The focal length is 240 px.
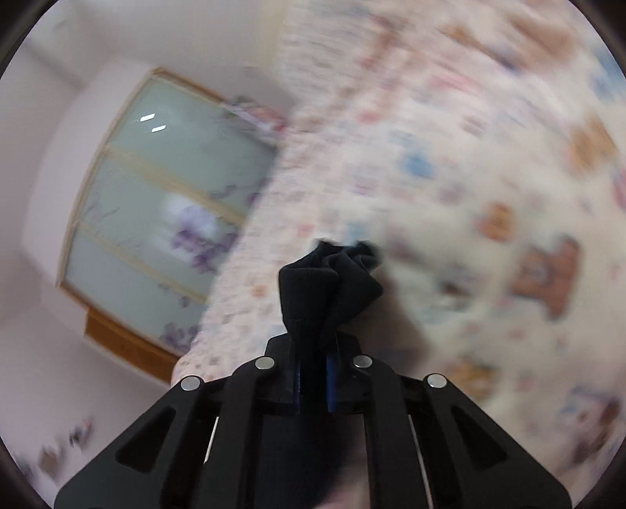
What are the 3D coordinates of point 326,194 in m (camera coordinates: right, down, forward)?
(0.019, -0.092, 0.360)

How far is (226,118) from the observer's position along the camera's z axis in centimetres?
185.7

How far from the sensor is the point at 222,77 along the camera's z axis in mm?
1410

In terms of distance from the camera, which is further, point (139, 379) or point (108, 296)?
point (139, 379)

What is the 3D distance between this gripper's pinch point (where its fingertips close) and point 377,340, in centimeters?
5.2

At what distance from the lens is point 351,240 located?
243 mm

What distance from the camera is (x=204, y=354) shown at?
83.0 centimetres

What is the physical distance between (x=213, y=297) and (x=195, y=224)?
1.08m

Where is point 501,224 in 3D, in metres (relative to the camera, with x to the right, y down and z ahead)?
(0.100, -0.016, 0.099)

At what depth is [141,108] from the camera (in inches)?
61.72

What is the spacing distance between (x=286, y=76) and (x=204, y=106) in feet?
4.91

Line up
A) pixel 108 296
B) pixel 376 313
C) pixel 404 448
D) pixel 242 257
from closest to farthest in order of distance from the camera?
pixel 404 448
pixel 376 313
pixel 242 257
pixel 108 296

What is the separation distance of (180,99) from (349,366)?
8.333 ft

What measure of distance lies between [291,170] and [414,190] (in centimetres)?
73.6

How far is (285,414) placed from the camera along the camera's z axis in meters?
0.07

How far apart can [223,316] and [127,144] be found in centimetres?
212.3

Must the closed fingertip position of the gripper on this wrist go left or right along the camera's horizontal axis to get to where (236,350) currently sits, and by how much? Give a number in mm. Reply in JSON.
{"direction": "left", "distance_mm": 148}

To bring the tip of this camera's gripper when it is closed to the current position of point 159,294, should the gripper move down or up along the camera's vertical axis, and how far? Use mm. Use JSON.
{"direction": "down", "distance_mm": 352}

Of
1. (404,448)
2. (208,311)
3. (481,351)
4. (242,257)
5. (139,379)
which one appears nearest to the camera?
(404,448)

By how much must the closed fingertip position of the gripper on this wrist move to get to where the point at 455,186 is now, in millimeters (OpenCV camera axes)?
(93, -81, 6)

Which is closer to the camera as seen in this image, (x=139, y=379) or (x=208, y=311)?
(x=208, y=311)

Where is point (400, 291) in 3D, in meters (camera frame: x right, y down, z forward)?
(0.059, 0.025, 0.155)

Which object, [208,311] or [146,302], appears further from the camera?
[146,302]

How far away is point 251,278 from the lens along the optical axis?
0.60 metres

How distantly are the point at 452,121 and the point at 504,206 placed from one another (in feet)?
0.33

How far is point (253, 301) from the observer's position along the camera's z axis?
17.72 inches

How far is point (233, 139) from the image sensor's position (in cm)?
192.2
